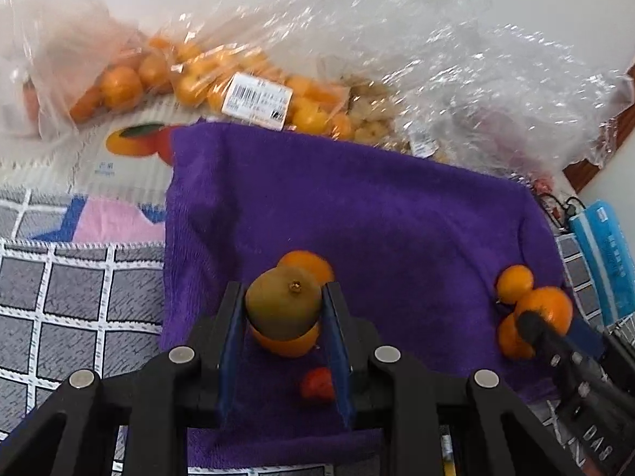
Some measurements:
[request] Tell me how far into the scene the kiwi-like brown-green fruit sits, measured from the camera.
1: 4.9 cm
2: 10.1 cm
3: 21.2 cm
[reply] 2
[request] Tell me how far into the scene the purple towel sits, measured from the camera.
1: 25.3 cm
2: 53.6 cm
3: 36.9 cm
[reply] 1
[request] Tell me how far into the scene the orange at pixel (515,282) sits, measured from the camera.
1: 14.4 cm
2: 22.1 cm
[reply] 2
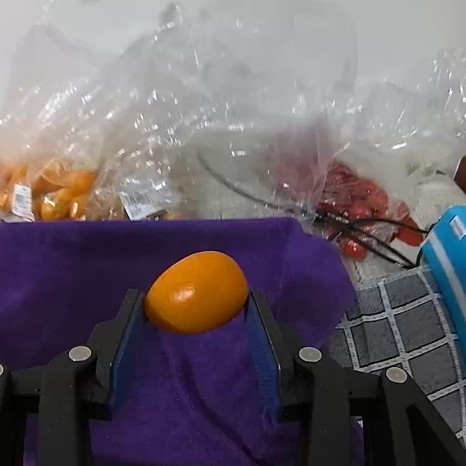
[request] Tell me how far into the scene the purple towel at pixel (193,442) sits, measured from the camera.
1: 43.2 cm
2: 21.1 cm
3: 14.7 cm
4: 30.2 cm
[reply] 3
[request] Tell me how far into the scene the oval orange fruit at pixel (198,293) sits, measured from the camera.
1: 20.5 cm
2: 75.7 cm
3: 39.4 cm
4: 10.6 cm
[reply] 4
